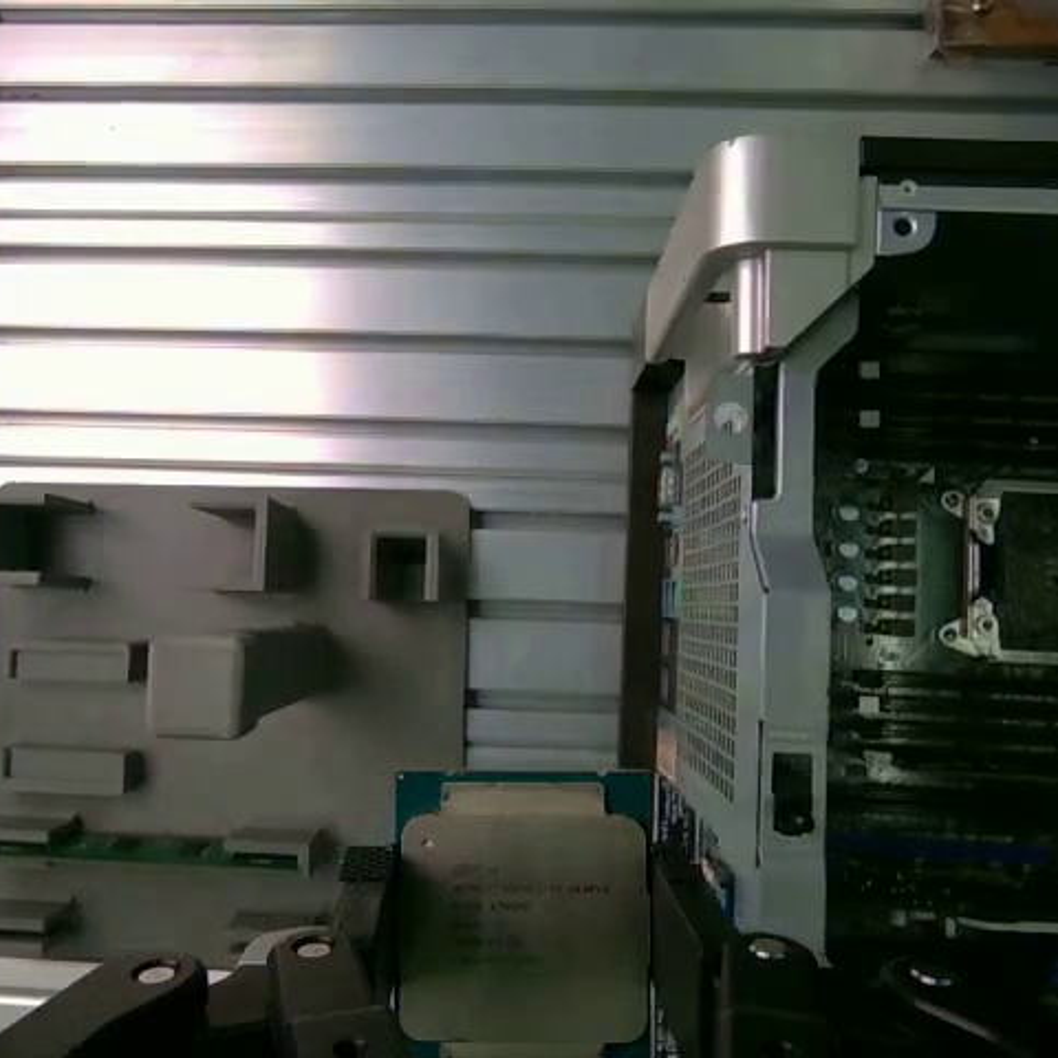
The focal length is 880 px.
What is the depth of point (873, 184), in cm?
22.4
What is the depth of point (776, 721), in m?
0.213
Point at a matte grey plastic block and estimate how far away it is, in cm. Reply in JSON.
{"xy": [36, 770], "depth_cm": 37.6}
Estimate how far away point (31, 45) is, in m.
0.423
